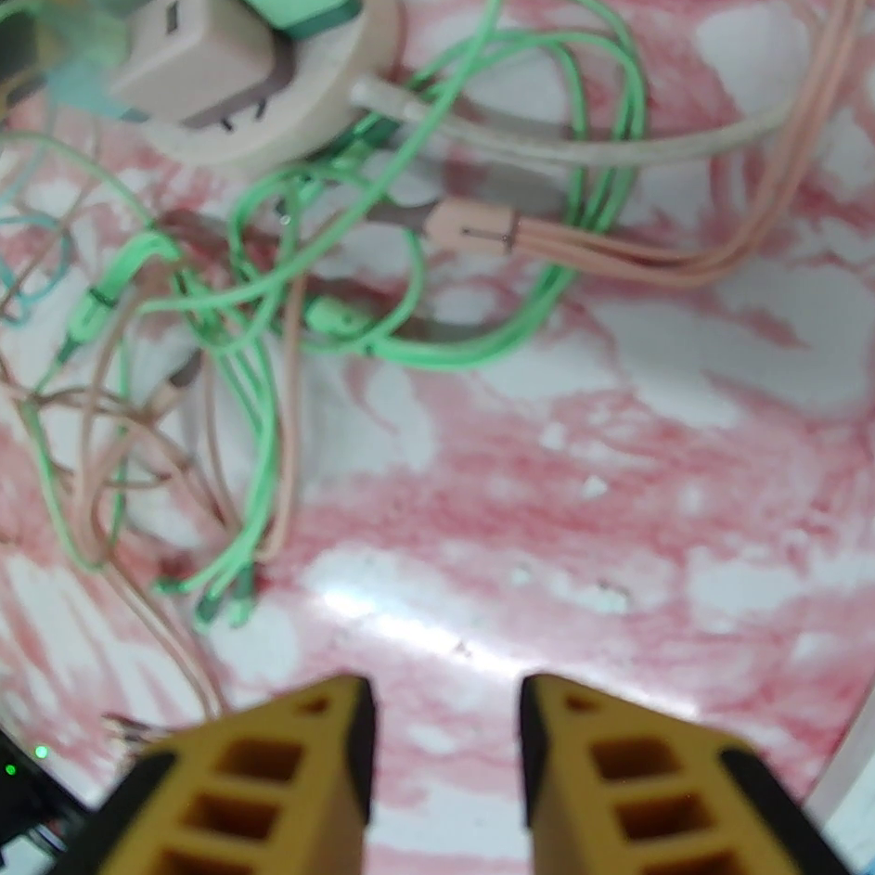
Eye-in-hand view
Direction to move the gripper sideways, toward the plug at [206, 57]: left.
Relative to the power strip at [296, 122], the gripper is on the right.
